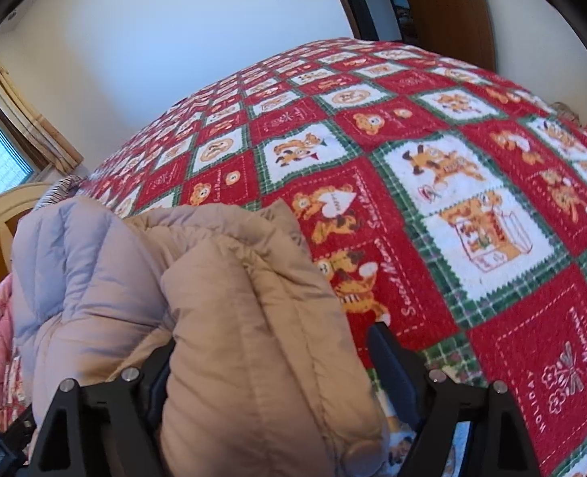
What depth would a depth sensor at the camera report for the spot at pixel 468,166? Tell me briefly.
Roughly 144 mm.

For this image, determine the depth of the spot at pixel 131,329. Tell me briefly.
87 mm from the camera.

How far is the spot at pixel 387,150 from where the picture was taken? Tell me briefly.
It's roughly 184 mm from the lens.

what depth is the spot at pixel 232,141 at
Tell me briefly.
About 309 mm from the camera.

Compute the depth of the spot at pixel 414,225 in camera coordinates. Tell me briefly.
134 mm, roughly.

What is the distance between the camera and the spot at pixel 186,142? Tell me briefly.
404 mm.

